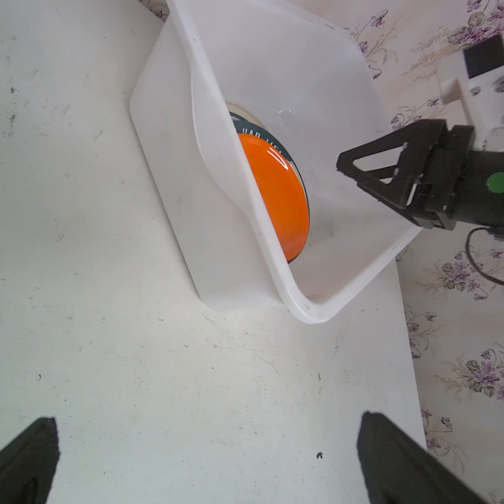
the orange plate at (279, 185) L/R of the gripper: Right.
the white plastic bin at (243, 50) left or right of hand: Right.
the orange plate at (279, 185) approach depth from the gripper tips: 34.0 cm.
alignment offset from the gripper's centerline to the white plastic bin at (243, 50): Right: 4.6 cm, up: 12.8 cm.
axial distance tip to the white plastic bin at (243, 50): 39.9 cm.
